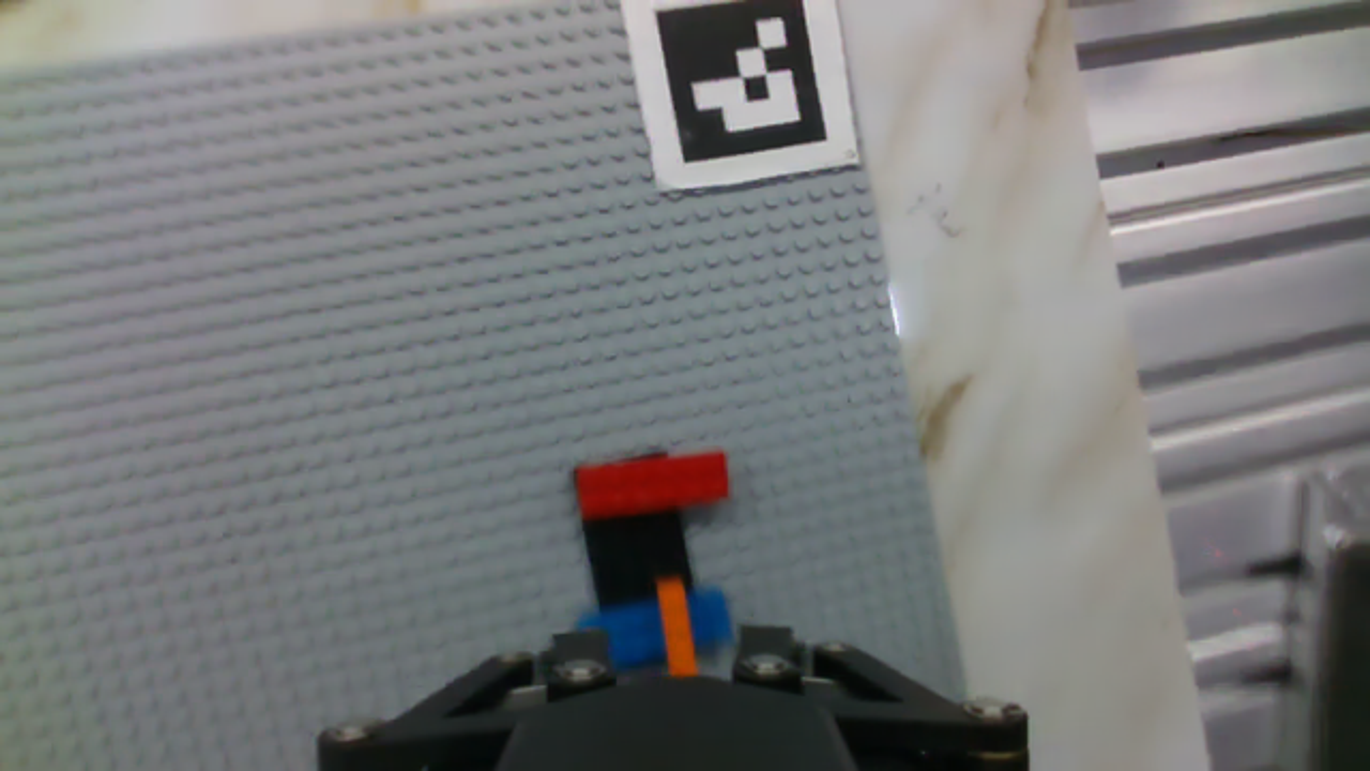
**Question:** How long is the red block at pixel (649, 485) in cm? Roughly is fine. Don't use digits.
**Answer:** Five centimetres

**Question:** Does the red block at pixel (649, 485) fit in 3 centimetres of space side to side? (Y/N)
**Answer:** Y

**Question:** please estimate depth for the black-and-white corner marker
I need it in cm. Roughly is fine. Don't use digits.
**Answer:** Thirty-two centimetres

